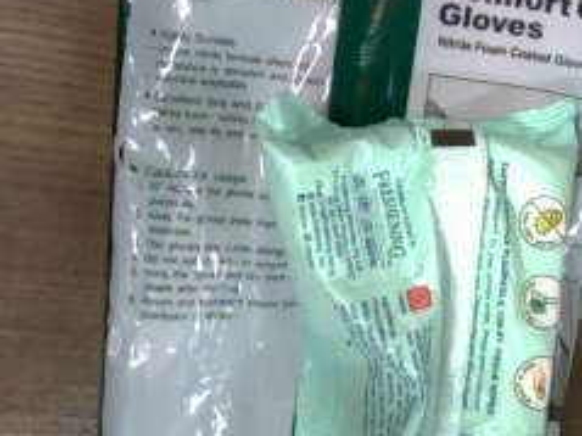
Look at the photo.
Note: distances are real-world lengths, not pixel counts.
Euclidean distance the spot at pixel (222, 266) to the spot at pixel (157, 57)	5.3 cm
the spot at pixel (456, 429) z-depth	18.2 cm
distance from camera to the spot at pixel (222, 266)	20.4 cm
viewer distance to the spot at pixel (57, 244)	22.7 cm
